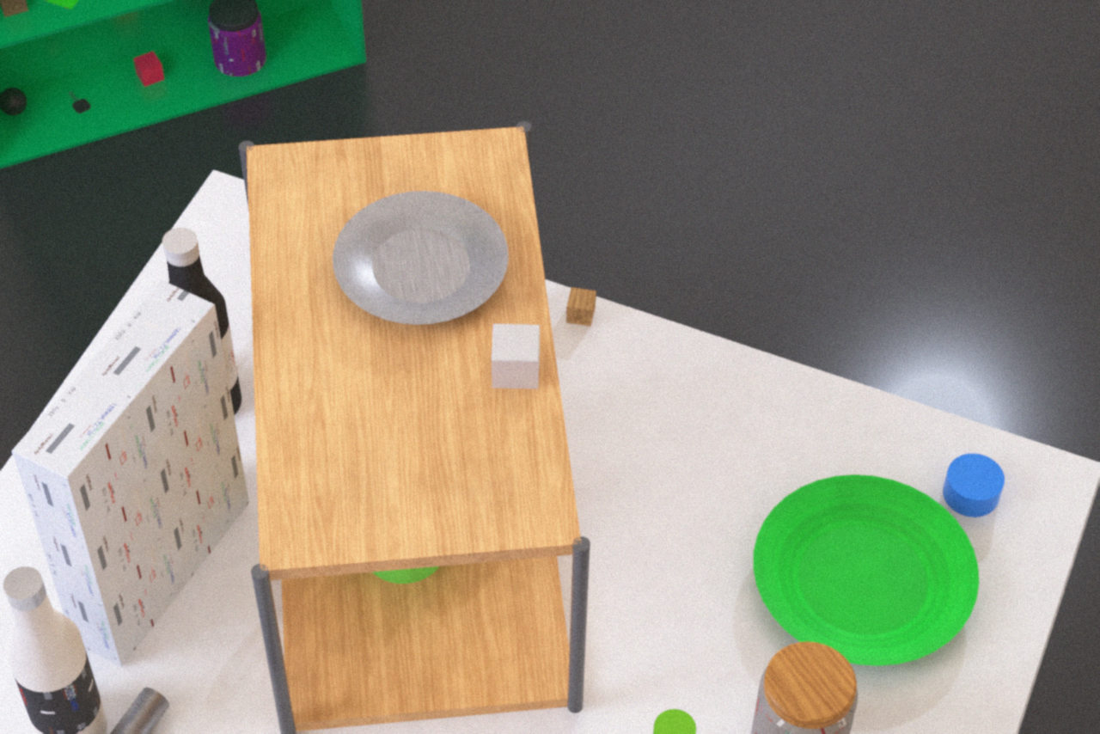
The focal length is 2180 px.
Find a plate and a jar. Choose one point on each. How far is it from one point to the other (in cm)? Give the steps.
Plate: pixel (866, 569), depth ≈ 195.4 cm
Jar: pixel (806, 692), depth ≈ 174.1 cm
Offset across the image ≈ 11.1 cm
Depth offset = 195.4 − 174.1 = 21.3 cm
Straight-line distance = √(offset across the image² + depth offset²) = √(11.1² + 21.3²) = 24.0 cm
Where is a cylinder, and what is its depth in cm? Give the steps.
Location: (973, 485)
Opposite edges: (964, 515), (982, 454)
Size in pixels = √((982 − 964)² + (515 − 454)²) = 64 px
Physical size ≈ 5.9 cm
Depth = focal length × physical size ÷ size in pixels = 2180 × 5.9 ÷ 64 = 201.0 cm
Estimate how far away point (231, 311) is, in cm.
213.3
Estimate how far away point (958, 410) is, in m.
3.019
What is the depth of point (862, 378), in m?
3.051
